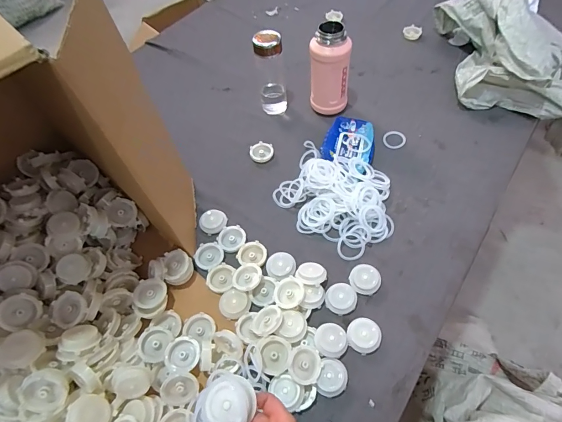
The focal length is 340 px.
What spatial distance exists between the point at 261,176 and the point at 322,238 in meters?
0.232

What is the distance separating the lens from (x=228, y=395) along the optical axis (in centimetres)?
37.1

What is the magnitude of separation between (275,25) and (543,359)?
1569mm

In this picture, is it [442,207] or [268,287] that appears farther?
[442,207]

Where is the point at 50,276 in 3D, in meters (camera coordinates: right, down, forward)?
(-0.417, 0.120, 0.635)

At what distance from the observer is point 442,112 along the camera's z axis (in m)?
0.916

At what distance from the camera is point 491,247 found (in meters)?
1.436

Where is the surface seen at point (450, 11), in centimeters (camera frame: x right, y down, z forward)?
(50.7, -59.4, 101.7)

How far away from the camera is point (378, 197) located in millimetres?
750

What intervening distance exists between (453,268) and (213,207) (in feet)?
1.730

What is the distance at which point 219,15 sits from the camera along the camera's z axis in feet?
4.207

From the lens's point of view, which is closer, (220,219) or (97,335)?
(97,335)

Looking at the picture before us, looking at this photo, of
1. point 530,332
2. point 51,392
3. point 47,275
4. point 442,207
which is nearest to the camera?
point 51,392

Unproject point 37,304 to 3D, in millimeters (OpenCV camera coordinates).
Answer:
(-414, 161, 594)

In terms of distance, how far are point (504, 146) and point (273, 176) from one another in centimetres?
57.2

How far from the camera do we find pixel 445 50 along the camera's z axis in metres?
1.073

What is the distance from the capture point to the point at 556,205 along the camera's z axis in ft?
5.213

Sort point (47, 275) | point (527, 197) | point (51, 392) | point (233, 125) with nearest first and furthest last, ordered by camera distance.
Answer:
point (51, 392) < point (47, 275) < point (233, 125) < point (527, 197)

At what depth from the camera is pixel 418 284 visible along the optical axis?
645mm

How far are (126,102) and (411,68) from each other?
32.92 inches

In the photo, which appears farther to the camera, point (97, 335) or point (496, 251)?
point (496, 251)

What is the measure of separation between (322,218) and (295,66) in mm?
606

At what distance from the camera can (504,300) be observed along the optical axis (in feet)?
4.346
